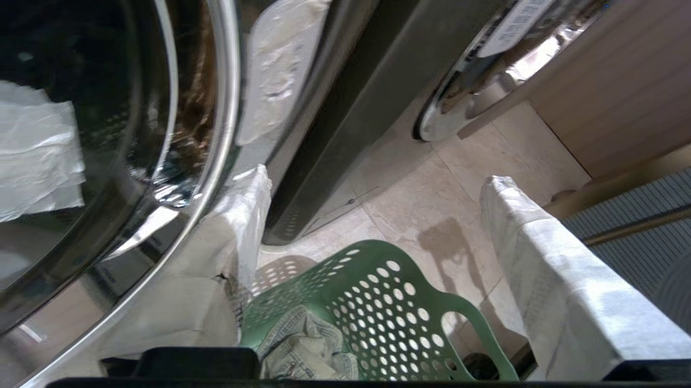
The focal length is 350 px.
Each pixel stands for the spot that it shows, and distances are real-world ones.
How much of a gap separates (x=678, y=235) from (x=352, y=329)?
715 mm

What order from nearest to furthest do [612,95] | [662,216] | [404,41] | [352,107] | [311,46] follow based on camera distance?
[311,46], [404,41], [352,107], [662,216], [612,95]

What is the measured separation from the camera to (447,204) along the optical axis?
96.3 centimetres

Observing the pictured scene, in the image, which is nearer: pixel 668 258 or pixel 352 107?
pixel 352 107

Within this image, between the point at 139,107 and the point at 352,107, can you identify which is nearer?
the point at 139,107

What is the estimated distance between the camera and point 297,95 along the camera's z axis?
0.683 feet

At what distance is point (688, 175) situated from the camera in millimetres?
678

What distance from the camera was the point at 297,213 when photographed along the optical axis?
1.920ft

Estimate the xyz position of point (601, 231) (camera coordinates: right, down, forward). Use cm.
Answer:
(62.1, 7.6, 84.1)

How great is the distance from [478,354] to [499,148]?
0.68 metres

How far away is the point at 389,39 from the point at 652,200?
0.78 metres

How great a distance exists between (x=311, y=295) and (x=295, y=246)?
0.13 meters

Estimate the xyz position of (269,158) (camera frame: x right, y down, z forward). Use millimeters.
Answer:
(-59, -32, 274)

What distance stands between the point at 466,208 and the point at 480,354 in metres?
0.38

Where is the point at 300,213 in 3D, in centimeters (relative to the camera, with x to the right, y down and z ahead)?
(-7.4, 2.2, 58.7)

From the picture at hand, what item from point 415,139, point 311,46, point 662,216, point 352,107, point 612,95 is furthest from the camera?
point 612,95

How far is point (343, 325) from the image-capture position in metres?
0.67

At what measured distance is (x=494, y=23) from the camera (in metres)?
0.29

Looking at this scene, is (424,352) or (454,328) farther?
(454,328)

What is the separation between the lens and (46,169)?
0.14 metres

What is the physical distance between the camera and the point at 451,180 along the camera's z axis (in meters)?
1.01

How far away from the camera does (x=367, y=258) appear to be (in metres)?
0.51

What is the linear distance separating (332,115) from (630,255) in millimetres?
854
